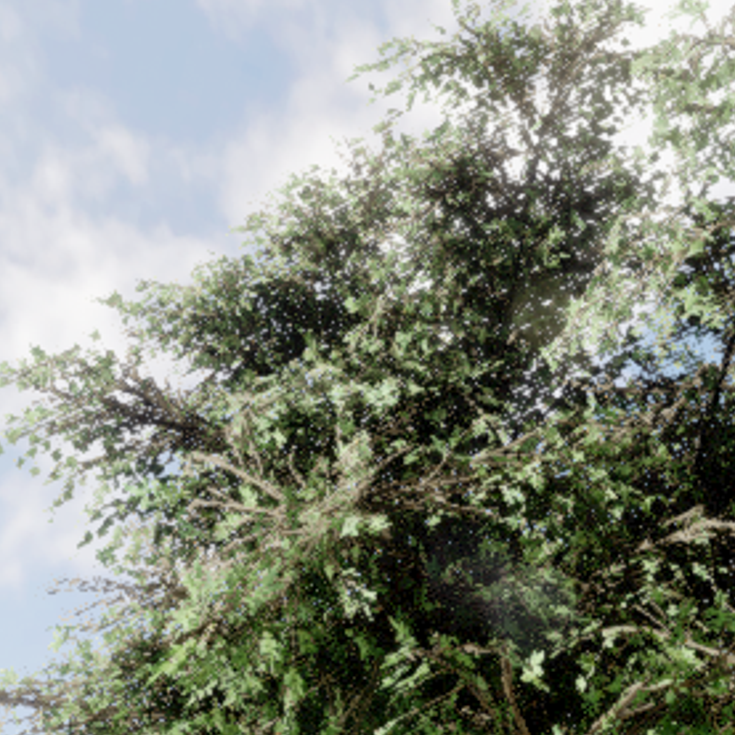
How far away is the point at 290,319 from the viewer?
7567 mm

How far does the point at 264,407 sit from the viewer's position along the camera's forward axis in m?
5.69

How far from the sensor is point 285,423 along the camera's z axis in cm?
596

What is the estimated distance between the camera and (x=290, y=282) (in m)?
7.16

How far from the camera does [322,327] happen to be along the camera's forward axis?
7990mm

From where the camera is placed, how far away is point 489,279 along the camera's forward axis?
249 inches

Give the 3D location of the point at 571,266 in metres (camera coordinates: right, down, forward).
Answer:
(1.54, -0.76, 6.33)

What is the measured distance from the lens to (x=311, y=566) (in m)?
3.02

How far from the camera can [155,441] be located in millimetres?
6339

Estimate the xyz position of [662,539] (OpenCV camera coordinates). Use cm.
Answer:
(173, 102, 476)

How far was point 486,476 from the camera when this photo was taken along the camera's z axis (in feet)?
11.8
